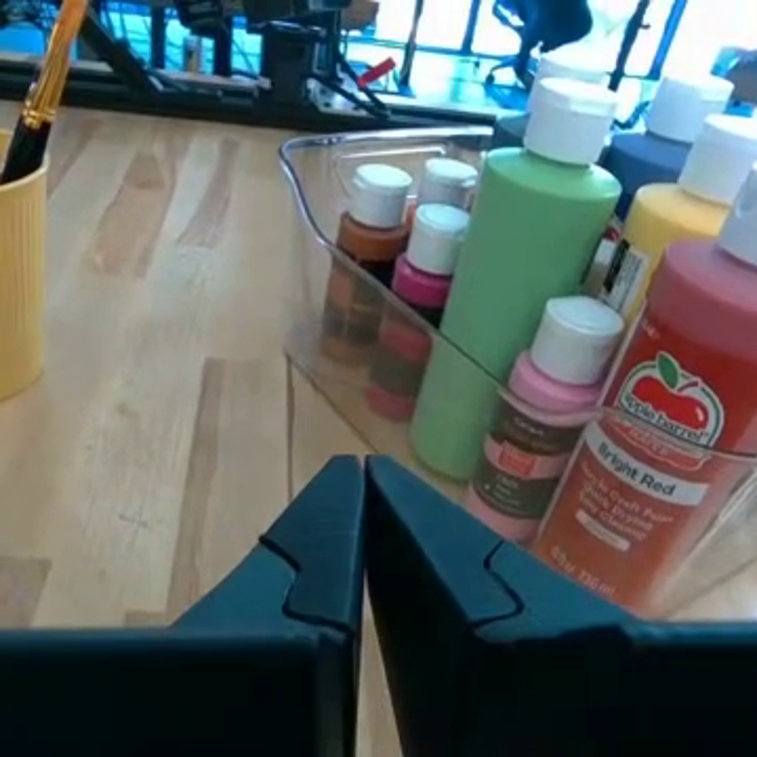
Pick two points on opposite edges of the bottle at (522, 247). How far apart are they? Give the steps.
Real size ~ 16.3 cm
Endpoints: (432, 468), (589, 85)
Size in pixels = sqrt((589 - 432)**2 + (468 - 85)**2) = 414 px
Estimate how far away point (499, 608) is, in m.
0.06
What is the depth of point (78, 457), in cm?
29.6
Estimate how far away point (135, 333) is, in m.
0.38
